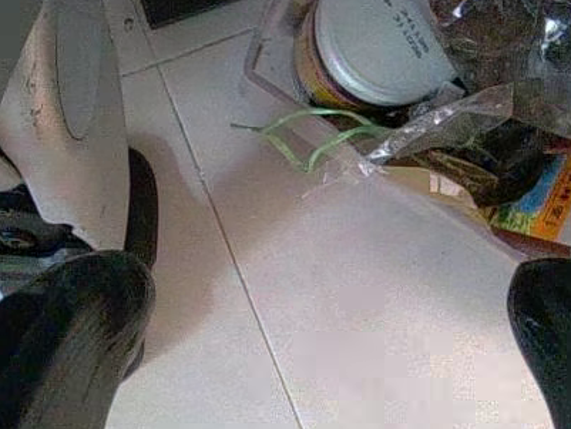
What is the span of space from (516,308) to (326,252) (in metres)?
0.446

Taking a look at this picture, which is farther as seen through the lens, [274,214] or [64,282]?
[274,214]

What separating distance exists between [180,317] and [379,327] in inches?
7.37

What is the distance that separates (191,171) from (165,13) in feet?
0.475

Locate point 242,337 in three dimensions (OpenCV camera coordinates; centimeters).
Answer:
(-4.0, 11.4, 53.7)

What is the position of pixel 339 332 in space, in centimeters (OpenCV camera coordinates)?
(5.1, 11.2, 54.6)

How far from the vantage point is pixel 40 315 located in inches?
2.90

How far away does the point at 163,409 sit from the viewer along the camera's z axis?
532 mm

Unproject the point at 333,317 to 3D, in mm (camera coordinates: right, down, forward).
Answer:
(46, 97, 545)

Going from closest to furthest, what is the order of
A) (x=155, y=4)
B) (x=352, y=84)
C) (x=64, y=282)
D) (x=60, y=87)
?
(x=64, y=282), (x=60, y=87), (x=352, y=84), (x=155, y=4)

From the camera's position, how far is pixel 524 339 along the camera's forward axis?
0.314 ft

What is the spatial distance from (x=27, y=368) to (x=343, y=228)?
1.587 ft

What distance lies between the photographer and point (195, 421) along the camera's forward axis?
0.536m

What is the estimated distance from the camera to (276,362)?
0.541 meters

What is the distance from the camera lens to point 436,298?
549mm

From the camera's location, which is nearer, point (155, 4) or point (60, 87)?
point (60, 87)

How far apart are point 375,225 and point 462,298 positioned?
11.0 centimetres

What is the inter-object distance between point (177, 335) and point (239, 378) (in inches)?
2.78

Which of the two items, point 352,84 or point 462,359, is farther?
point 462,359

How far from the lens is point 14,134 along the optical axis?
0.614ft

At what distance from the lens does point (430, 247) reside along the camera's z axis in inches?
21.49

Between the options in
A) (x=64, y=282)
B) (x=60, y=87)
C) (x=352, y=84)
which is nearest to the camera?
(x=64, y=282)

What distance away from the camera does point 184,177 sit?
0.536 meters
